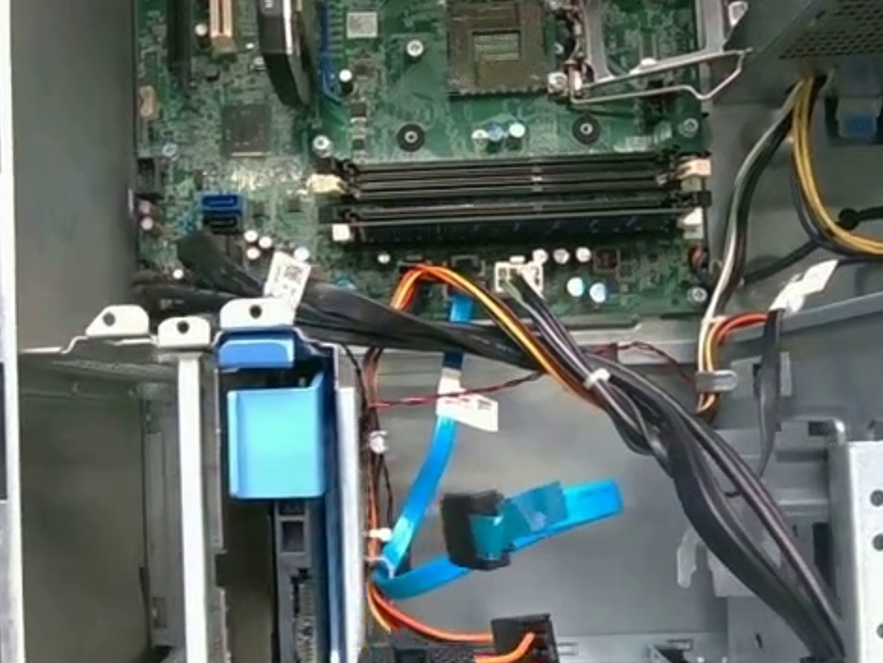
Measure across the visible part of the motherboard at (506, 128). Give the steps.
Real size ≈ 24.4 cm
Edge pixels: (138, 128), (705, 128)
Apparent size = 705 − 138 = 567 px
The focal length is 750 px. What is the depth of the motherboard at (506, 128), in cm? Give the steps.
Distance from the camera = focal length × real size ÷ apparent size = 750 × 24.4 ÷ 567 = 32.3 cm
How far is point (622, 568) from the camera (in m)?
0.329
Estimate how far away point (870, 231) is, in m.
0.319
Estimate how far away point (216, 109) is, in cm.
32.4
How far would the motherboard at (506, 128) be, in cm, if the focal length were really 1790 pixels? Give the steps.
Distance from the camera = focal length × real size ÷ apparent size = 1790 × 24.4 ÷ 567 = 77.0 cm
